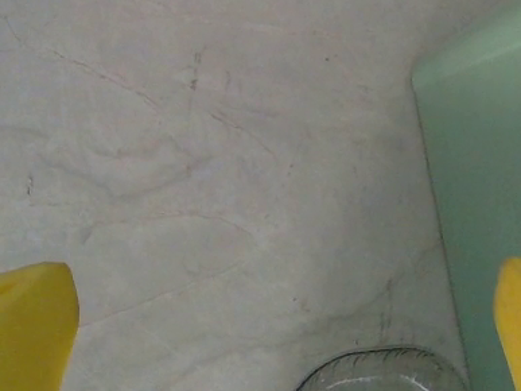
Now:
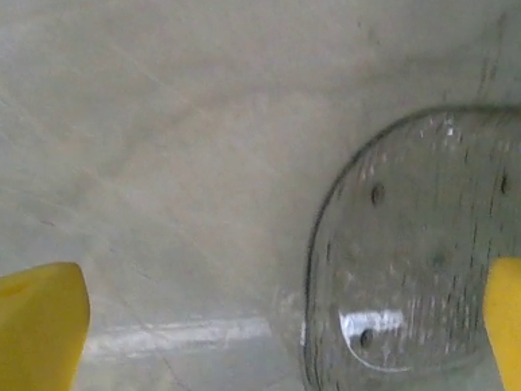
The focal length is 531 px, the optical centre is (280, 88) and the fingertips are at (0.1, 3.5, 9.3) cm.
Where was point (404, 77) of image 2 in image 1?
[327, 331]
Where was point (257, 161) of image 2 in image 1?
out of view
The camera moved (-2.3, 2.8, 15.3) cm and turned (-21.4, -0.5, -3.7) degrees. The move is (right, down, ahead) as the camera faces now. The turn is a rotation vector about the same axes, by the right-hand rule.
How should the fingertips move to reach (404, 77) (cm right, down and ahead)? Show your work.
Same point in image 1: (327, 331)
Lens distortion: small
Corrected for the turn = (327, 331) rotated by (21.4, 0.5, 3.7) degrees = (319, 120)
Disparity in x = 319 - 404 = -85 px
Pixels from centre = 319 - 280 = 39 px
Depth = (focal length * move right - pixels from centre * move ahead) / disparity = (531 * (-2.3) - 39 * 15.3) / (-85) = (-1221.3 - 596.7) / (-85) = -1818 / (-85) = 21.4 cm
Right of the camera = (x - centre x) * depth / focal length = (404 - 280) * 21.4 / 531 = 5.0 cm
Down from the camera = (y - centre y) * depth / focal length = (77 - 88) * 21.4 / 531 = -0.4 cm
Offset = (right, down, depth) - fingertips = (5.0, -0.4, 21.4) - (0.1, 3.5, 9.3) = (4.9, -3.9, 12.1) cm
Would the fingertips close on that exact spot? no
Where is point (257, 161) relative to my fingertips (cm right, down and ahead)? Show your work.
Same point in image 1: out of view, so can't triangulate
Depth ≈ 19.7 cm
Right of the camera = (x - centre x) * depth / focal length = (257 - 280) * 19.7 / 531 = -0.9 cm
Down from the camera = (y - centre y) * depth / focal length = (161 - 88) * 19.7 / 531 = 2.7 cm
Offset = (right, down, depth) - fingertips = (-0.9, 2.7, 19.7) - (0.1, 3.5, 9.3) = (-1.0, -0.8, 10.4) cm
Would the fingertips close on that exact spot? no
